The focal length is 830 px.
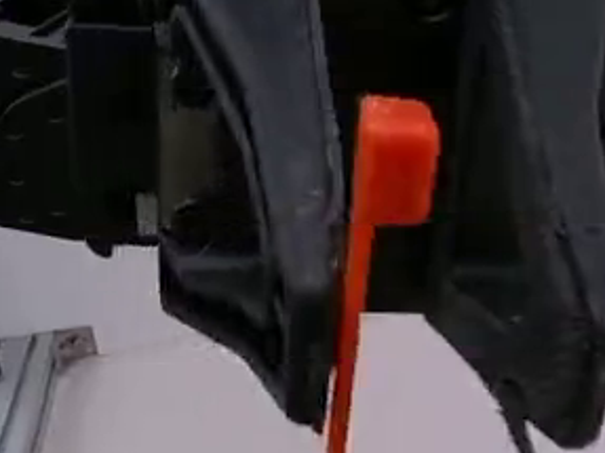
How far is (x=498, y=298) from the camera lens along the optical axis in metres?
0.10

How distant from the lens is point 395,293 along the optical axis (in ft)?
0.49

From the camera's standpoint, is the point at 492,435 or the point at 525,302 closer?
the point at 525,302

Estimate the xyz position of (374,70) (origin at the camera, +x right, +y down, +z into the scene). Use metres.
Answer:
(0.012, -0.025, 0.137)

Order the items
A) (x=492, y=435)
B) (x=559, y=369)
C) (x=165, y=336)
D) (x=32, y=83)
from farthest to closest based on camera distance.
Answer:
(x=165, y=336)
(x=492, y=435)
(x=32, y=83)
(x=559, y=369)

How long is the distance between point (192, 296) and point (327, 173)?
51 mm

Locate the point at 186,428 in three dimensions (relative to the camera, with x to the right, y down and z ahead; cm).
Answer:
(-10.9, 19.1, 76.8)

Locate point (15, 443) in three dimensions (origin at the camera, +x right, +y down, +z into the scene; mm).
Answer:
(-252, 191, 717)

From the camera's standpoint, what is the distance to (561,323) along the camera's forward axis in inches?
3.07

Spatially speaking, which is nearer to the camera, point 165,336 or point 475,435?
point 475,435

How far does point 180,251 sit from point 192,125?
1.9 cm

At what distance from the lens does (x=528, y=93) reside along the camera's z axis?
0.09 metres

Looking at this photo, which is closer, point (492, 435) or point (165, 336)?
point (492, 435)

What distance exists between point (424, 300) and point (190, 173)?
0.05m

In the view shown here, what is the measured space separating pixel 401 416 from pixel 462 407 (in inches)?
2.30

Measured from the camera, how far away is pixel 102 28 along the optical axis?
0.15 m

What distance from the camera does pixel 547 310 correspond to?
0.269ft

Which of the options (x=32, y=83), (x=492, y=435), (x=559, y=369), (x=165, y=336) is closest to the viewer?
(x=559, y=369)

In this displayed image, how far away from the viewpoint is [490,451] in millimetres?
698

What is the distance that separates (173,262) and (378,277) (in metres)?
0.04

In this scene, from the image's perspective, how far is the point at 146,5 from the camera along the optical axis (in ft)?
0.48

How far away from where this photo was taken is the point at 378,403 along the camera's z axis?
0.77 meters

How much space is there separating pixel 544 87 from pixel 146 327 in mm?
834
